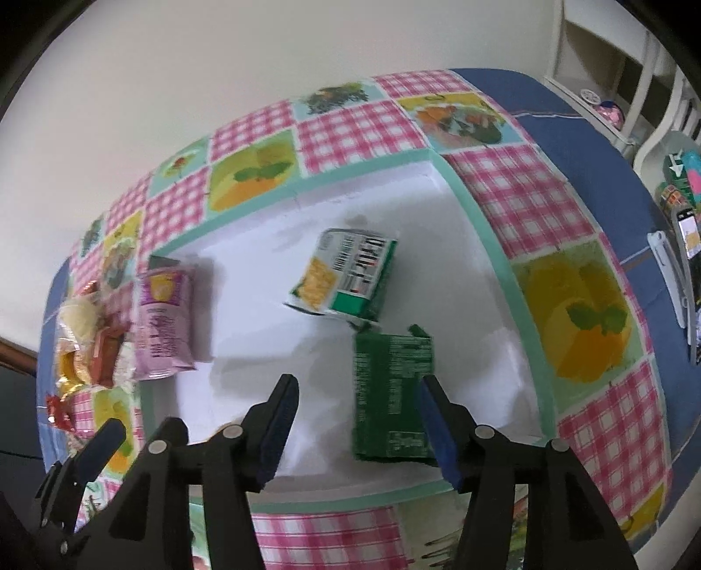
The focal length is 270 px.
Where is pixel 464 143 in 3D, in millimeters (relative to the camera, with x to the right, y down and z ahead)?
(109, -166, 218)

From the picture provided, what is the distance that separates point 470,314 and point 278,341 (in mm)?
133

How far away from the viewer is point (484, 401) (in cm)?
14.7

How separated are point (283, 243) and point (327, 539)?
231mm

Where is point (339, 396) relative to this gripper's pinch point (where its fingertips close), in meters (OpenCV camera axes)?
(-0.011, 0.020, 0.037)

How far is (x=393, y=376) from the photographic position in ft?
0.434

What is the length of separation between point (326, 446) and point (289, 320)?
0.091 metres

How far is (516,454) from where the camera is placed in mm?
64

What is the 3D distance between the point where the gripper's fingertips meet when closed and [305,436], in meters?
0.067

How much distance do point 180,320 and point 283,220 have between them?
0.123 m

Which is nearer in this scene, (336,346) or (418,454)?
(418,454)

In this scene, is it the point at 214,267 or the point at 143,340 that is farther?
the point at 214,267

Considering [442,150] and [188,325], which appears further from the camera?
[442,150]

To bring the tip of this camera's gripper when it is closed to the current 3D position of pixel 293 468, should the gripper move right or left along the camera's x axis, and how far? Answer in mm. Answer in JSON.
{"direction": "left", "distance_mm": 43}

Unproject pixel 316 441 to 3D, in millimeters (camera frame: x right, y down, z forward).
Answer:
(-25, 86, 160)

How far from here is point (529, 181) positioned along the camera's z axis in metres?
0.195

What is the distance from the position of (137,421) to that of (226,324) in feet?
0.520

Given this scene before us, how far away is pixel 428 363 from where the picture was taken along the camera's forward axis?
0.130 metres

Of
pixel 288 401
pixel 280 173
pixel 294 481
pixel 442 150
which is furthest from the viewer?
pixel 280 173

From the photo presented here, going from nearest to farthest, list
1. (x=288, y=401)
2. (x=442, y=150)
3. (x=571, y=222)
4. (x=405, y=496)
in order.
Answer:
(x=288, y=401) → (x=405, y=496) → (x=571, y=222) → (x=442, y=150)

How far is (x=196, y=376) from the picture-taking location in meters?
0.190

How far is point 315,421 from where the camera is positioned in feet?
0.539

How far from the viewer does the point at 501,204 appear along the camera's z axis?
0.633 ft

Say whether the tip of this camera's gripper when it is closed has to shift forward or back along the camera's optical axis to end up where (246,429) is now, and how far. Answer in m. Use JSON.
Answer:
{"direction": "back", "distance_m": 0.054}

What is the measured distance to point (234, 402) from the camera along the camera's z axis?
17.8cm

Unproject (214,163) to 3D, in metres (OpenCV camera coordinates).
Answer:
(-0.179, -0.185, 0.272)

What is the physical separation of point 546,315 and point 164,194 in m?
0.448
